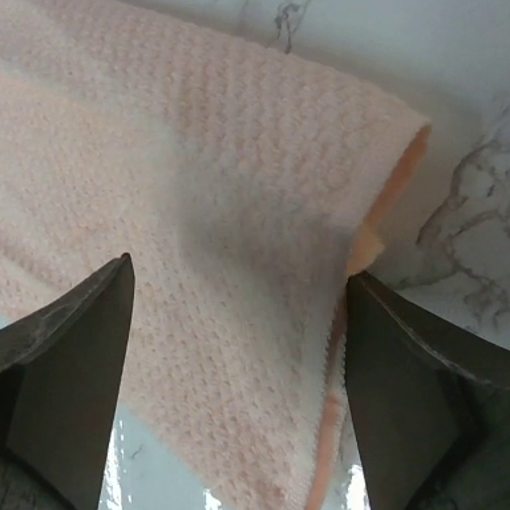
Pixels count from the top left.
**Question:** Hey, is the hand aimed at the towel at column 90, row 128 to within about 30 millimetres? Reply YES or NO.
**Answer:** NO

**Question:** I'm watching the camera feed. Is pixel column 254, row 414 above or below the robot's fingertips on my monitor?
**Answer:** below

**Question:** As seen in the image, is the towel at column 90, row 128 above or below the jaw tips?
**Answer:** above

